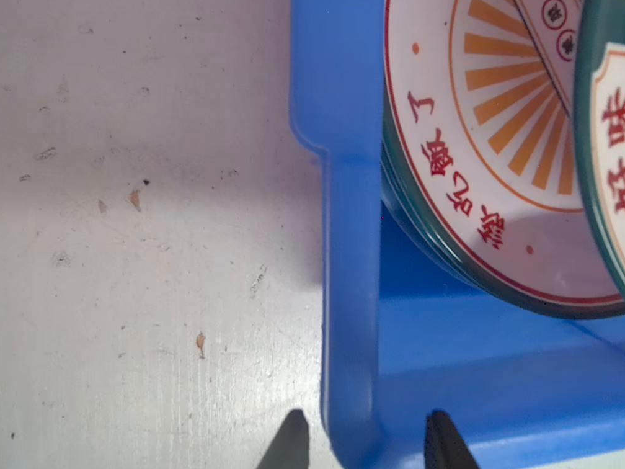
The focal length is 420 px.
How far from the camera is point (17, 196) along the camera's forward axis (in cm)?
17.5

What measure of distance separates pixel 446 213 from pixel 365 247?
6.9cm

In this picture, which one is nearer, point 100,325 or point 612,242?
point 612,242

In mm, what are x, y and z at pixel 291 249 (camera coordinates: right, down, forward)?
(-8, 5, 190)

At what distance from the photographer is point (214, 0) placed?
0.170 m

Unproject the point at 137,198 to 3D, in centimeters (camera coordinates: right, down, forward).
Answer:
(-7.0, -1.5, 17.9)

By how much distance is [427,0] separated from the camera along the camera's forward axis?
140 mm

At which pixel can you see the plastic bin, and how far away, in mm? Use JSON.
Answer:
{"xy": [335, 28], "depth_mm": 86}

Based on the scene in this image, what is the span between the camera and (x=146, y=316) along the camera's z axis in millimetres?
188

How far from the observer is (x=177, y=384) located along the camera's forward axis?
0.636ft

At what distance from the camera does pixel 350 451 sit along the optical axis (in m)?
0.101

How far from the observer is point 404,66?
141mm

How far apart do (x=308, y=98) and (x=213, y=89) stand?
0.330 ft

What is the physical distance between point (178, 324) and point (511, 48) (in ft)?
0.574

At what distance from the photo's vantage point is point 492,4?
0.148 meters

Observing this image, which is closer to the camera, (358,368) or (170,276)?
(358,368)

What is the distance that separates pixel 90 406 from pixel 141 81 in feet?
0.414

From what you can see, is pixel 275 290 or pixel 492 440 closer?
pixel 492 440
